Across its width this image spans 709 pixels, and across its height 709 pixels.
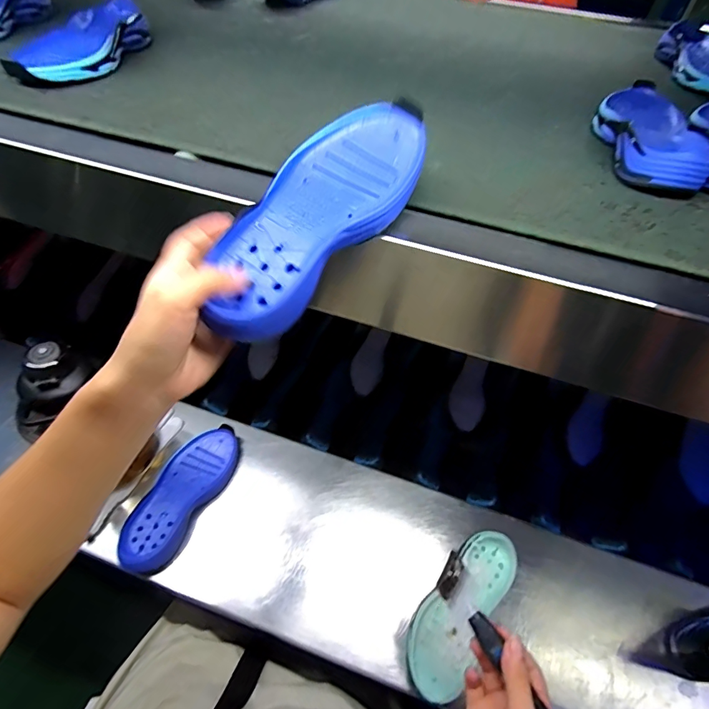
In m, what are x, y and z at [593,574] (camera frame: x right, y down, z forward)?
(0.318, 0.293, 0.561)

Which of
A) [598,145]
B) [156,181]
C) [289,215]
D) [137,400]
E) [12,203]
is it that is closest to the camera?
[137,400]

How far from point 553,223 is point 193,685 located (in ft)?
1.984

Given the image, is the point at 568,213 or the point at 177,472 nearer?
the point at 568,213

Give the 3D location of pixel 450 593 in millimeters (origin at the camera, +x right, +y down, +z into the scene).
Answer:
(90, 223, 394)

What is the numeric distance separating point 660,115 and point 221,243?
49.2 centimetres

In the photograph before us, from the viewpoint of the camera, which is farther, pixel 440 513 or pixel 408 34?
pixel 408 34

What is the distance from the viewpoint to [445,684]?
0.465 meters

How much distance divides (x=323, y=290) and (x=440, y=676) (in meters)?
0.628

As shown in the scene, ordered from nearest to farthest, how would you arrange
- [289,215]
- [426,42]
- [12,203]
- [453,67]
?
[289,215], [453,67], [426,42], [12,203]

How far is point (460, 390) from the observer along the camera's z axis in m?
0.766

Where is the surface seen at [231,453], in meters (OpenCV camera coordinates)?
(-0.182, 0.147, 0.625)

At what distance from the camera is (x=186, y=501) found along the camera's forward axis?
57.7 cm

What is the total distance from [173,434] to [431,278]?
514 mm

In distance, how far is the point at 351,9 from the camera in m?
0.709

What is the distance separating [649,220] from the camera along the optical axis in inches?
13.85

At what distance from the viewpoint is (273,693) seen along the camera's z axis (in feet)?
1.620

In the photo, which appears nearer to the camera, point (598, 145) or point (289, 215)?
point (289, 215)

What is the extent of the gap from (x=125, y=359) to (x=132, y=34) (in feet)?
1.657

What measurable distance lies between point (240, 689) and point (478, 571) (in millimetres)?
316

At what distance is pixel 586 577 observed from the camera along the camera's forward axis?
56.0cm

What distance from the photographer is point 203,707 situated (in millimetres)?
452

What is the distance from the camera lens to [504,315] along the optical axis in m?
0.691
